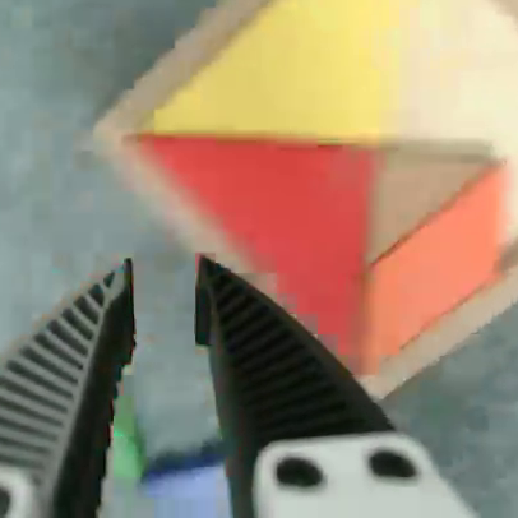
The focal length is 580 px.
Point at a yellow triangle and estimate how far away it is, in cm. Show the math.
Location: (306, 70)
Opposite edges: (264, 8), (382, 128)
Span in the image = sqrt((382 - 264)^2 + (128 - 8)^2) = 168 px
Physical span ≈ 4.5 cm
Distance from the camera = focal length * physical span / span in the image = 580 * 4.5 / 168 = 15.5 cm
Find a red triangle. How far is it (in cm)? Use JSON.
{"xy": [290, 202], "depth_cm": 16.1}
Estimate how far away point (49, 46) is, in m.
0.16
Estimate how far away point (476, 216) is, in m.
0.16
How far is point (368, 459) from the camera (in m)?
0.07
